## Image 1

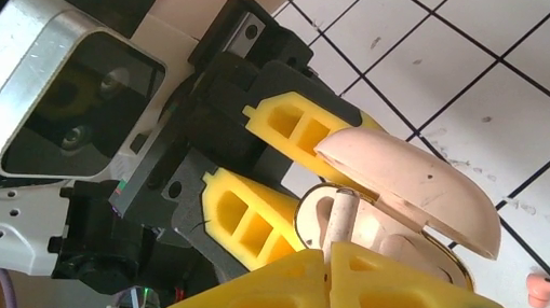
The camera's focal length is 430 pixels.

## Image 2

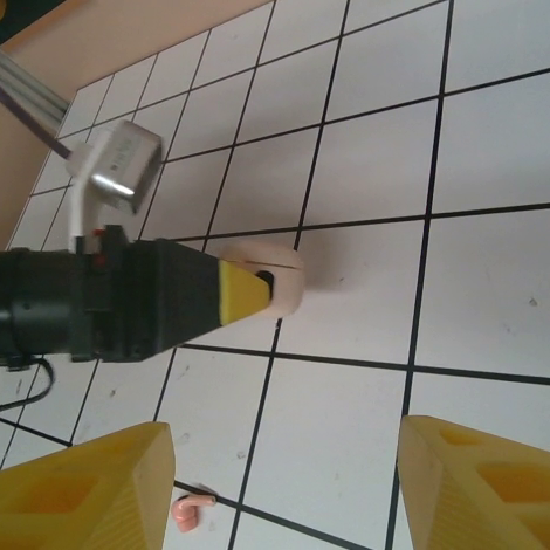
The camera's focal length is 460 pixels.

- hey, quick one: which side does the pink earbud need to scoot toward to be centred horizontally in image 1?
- left
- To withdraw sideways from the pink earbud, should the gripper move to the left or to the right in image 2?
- right
